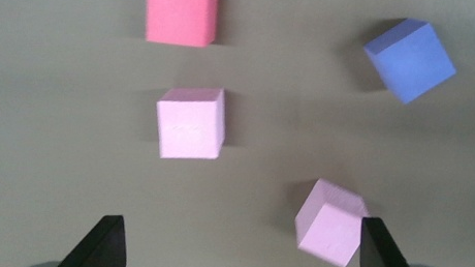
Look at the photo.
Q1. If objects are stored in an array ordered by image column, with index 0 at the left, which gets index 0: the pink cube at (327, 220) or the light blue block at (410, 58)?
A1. The pink cube

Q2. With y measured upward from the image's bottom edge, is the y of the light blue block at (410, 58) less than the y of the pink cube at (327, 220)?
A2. No

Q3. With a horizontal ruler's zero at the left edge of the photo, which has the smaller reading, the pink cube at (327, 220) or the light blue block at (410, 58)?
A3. The pink cube

